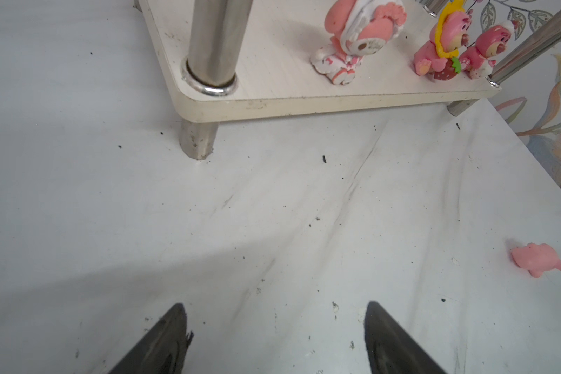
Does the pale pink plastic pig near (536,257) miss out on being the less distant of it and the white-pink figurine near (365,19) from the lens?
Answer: yes
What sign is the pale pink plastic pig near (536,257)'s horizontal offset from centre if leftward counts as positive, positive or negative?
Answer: negative
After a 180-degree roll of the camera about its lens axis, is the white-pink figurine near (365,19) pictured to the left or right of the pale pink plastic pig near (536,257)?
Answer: right
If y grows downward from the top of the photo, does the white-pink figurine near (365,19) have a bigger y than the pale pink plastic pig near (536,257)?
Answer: no
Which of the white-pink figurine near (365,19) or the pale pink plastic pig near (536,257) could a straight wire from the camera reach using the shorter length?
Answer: the white-pink figurine
